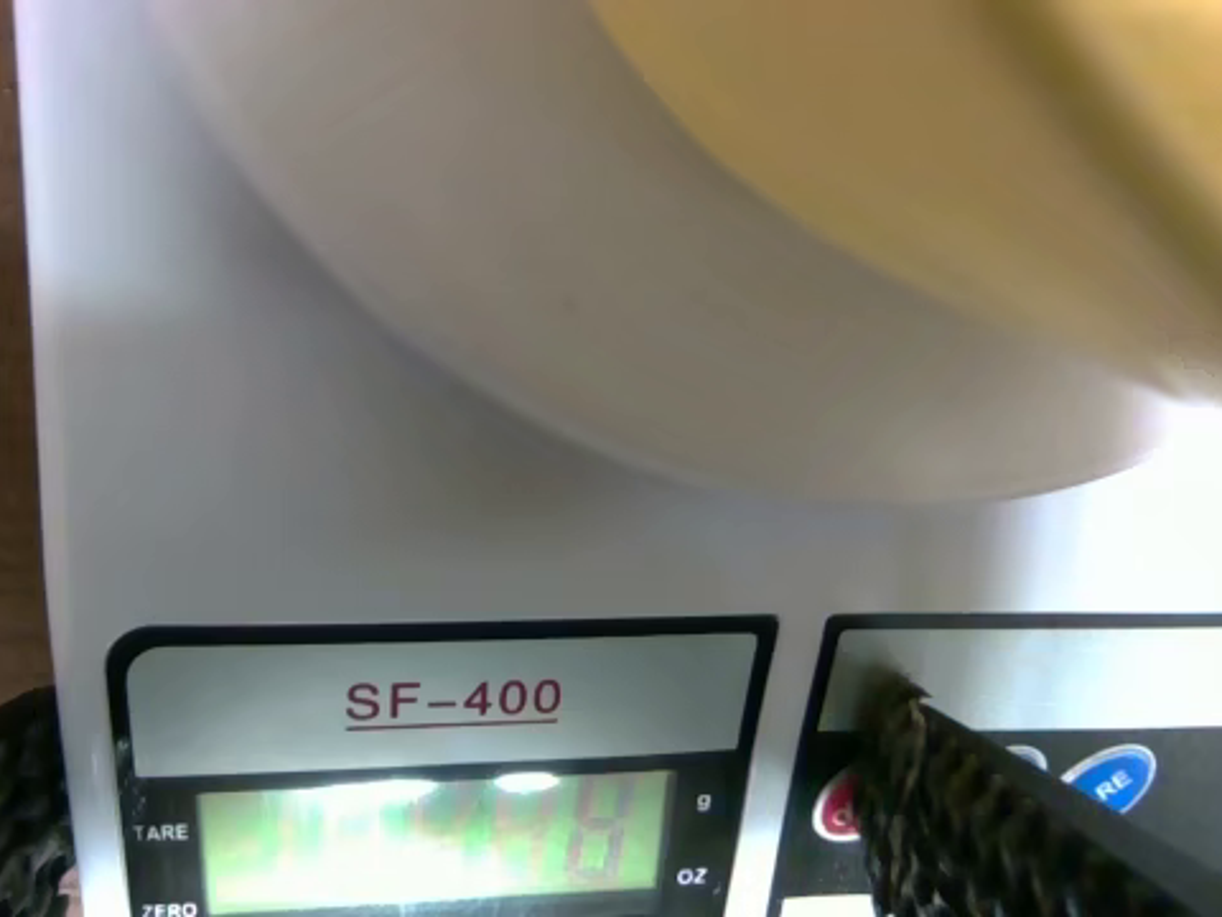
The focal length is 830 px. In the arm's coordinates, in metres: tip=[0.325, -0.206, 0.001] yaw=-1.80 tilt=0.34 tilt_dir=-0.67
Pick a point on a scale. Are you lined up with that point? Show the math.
Scale: pixel (449, 650)
Going straight down, the gripper lands at: (479, 752)
Gap right in the picture ≈ -0.005 m
Gap up in the picture ≈ 0.016 m
Picture right, in the arm's axes = (cos(yaw), sin(yaw)) = (cos(-1.80), sin(-1.80)) = (-0.227, -0.974)
Picture up, in the arm's axes = (-sin(yaw), cos(yaw)) = (0.974, -0.227)
Move = gap right * picture right + gap up * picture up = -0.005 * (-0.227, -0.974) + 0.016 * (0.974, -0.227) = (0.017, 0.001) m
Goal = tip + move = (0.325, -0.206) + (0.017, 0.001) = (0.342, -0.205) m
Distance to move = sqrt(0.017^2 + 0.001^2) = 0.017 m
Lined up (within 0.02 m)? 0.017 < 0.02, so yes
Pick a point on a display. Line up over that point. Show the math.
Display: pixel (383, 841)
Going straight down, the gripper lands at: (479, 752)
Gap right in the picture ≈ -0.011 m
Gap up in the picture ≈ -0.007 m
Picture right, in the arm's axes = (cos(yaw), sin(yaw)) = (cos(-1.80), sin(-1.80)) = (-0.227, -0.974)
Picture up, in the arm's axes = (-sin(yaw), cos(yaw)) = (0.974, -0.227)
Move = gap right * picture right + gap up * picture up = -0.011 * (-0.227, -0.974) + (-0.007) * (0.974, -0.227) = (-0.004, 0.012) m
Goal = tip + move = (0.325, -0.206) + (-0.004, 0.012) = (0.321, -0.194) m
Distance to move = sqrt((-0.004)^2 + 0.012^2) = 0.013 m
Lined up to begin with (within 0.02 m)? 0.013 < 0.02, so yes
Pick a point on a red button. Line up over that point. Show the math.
Red button: pixel (833, 806)
Going straight down, the gripper lands at: (479, 752)
Gap right in the picture ≈ 0.040 m
Gap up in the picture ≈ -0.006 m
Picture right, in the arm's axes = (cos(yaw), sin(yaw)) = (cos(-1.80), sin(-1.80)) = (-0.227, -0.974)
Picture up, in the arm's axes = (-sin(yaw), cos(yaw)) = (0.974, -0.227)
Move = gap right * picture right + gap up * picture up = 0.040 * (-0.227, -0.974) + (-0.006) * (0.974, -0.227) = (-0.015, -0.038) m
Goal = tip + move = (0.325, -0.206) + (-0.015, -0.038) = (0.310, -0.244) m
Distance to move = sqrt((-0.015)^2 + (-0.038)^2) = 0.041 m
Lined up to begin with (within 0.02 m)? 0.041 >= 0.02, so no
